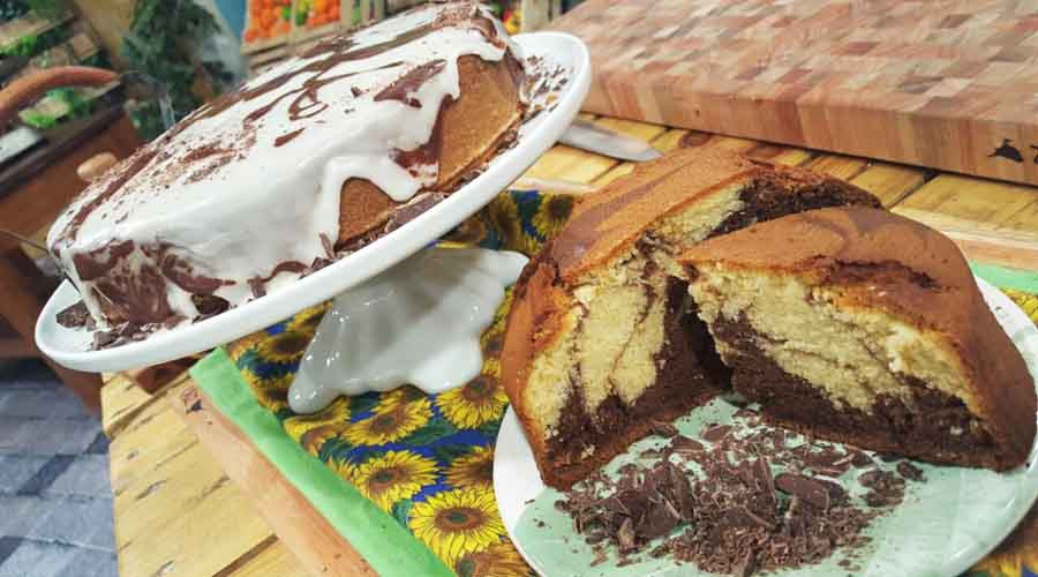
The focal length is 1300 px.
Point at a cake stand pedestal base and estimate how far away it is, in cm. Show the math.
Location: (406, 327)
Opposite edges: (288, 396), (526, 260)
Span in the image = √((526 − 288)² + (396 − 260)²) = 274 px
Actual span ≈ 15.9 cm
Distance from the camera = focal length × actual span ÷ span in the image = 1300 × 15.9 ÷ 274 = 75.4 cm
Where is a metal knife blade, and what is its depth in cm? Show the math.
Location: (607, 142)
Opposite edges: (563, 133), (661, 155)
Span in the image = √((661 − 563)² + (155 − 133)²) = 100 px
Actual span ≈ 6.6 cm
Distance from the camera = focal length × actual span ÷ span in the image = 1300 × 6.6 ÷ 100 = 85.8 cm
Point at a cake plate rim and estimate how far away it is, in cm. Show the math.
Location: (353, 262)
Opposite edges: (72, 368), (588, 87)
Span in the image = √((588 − 72)² + (368 − 87)²) = 588 px
Actual span ≈ 28.3 cm
Distance from the camera = focal length × actual span ÷ span in the image = 1300 × 28.3 ÷ 588 = 62.6 cm
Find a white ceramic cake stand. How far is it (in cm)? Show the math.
Location: (363, 272)
Opposite edges: (64, 365), (589, 83)
Span in the image = √((589 − 64)² + (365 − 83)²) = 596 px
Actual span ≈ 29.9 cm
Distance from the camera = focal length × actual span ÷ span in the image = 1300 × 29.9 ÷ 596 = 65.2 cm
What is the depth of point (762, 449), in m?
0.578
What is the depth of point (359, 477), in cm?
66.7
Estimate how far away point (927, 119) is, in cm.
68.3
